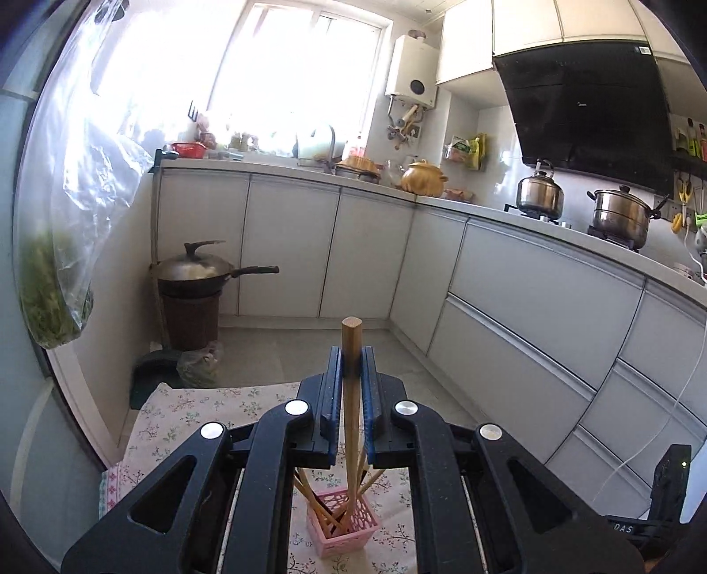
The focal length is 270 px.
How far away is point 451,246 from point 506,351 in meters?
0.49

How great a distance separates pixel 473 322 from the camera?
3.152 feet

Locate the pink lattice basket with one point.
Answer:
(344, 532)

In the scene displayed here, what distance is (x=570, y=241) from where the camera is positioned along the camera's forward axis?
57.8cm

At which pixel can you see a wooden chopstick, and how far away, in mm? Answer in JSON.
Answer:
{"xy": [351, 424], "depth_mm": 125}

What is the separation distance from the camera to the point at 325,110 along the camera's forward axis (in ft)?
5.14

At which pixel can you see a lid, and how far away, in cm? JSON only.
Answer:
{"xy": [199, 271], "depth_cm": 81.8}

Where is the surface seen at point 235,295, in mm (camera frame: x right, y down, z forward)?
(-547, 31, 1177)

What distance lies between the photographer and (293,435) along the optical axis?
0.07 metres

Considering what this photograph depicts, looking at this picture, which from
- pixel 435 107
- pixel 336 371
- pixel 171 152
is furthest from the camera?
pixel 435 107

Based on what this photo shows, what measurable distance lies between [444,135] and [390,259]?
0.93m

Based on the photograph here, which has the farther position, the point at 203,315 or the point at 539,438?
the point at 203,315

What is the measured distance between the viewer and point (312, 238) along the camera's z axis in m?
1.21

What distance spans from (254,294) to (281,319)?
0.20m

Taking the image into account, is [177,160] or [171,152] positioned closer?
[171,152]

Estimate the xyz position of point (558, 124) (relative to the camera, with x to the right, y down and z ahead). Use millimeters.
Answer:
(1009, -812, 871)

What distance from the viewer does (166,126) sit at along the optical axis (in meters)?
0.77

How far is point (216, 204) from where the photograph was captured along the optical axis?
996mm

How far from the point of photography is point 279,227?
3.735ft

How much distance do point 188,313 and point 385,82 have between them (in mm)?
1857
